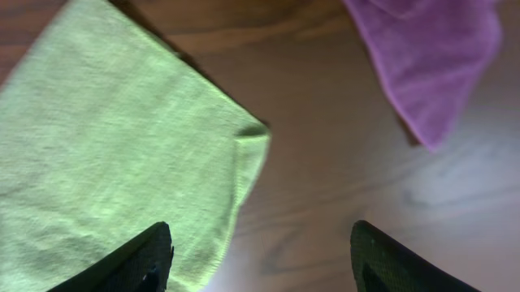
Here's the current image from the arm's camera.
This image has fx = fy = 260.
To centre the purple cloth seen at column 432, row 37 in the frame, would a right or left pan of the camera help? Answer: right
To slide the light green cloth seen at column 134, row 149 toward the centre of the photo, which side of it should I push, right or left? Answer: left
Would you need to subtract from the light green cloth seen at column 134, row 149's x-coordinate to reach the centre's x? Answer: no
